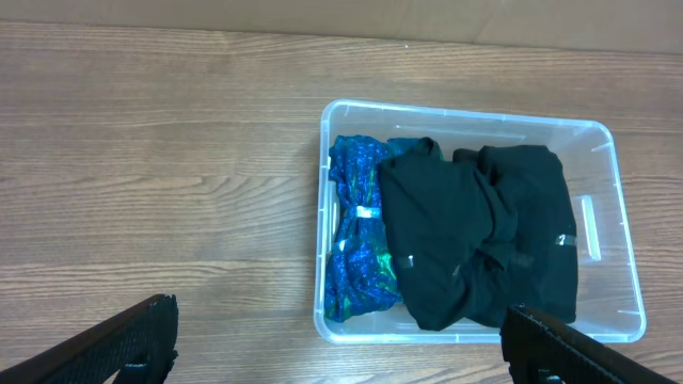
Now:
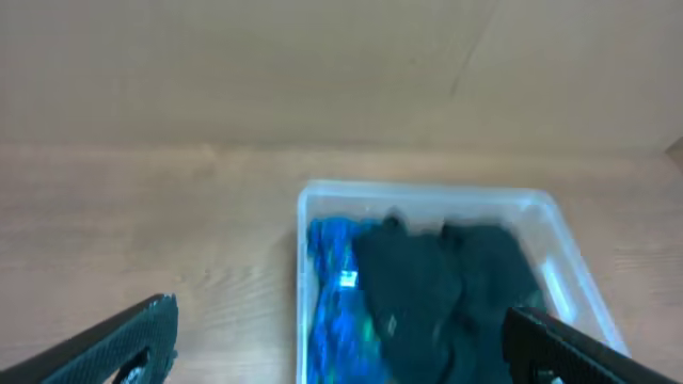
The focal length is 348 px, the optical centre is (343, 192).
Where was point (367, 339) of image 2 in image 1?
[385, 269]
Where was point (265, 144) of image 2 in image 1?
[286, 30]
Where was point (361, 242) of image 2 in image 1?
[387, 171]
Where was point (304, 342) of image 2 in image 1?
[323, 269]
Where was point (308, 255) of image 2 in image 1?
[330, 178]
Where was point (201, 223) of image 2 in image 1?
[218, 125]
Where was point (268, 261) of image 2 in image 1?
[289, 171]
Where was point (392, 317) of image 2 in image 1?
[410, 257]
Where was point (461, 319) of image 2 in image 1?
[484, 257]
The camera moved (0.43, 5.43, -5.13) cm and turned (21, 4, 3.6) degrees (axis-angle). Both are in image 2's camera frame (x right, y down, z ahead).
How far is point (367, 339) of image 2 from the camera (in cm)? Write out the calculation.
In image 1: (385, 269)
Lens distortion: small
Corrected for the turn = (385, 269) rotated by (-21, -4, -3.6) degrees = (375, 418)
Disparity in y = 418 - 339 = 79 px
Pixels from centre = 418 - 192 = 226 px
Depth = (focal length * move down - pixels from centre * move ahead) / disparity = (348 * 5.43 - 226 * (-5.13)) / 79 = (1889.64 - (-1159.38)) / 79 = 3049.02 / 79 = 38.6 cm
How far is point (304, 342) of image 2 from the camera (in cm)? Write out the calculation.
In image 1: (323, 269)
Lens distortion: small
Corrected for the turn = (323, 269) rotated by (-21, -4, -3.6) degrees = (303, 425)
Disparity in y = 425 - 342 = 83 px
Pixels from centre = 425 - 192 = 233 px
Depth = (focal length * move down - pixels from centre * move ahead) / disparity = (348 * 5.43 - 233 * (-5.13)) / 83 = (1889.64 - (-1195.29)) / 83 = 3084.93 / 83 = 37.2 cm
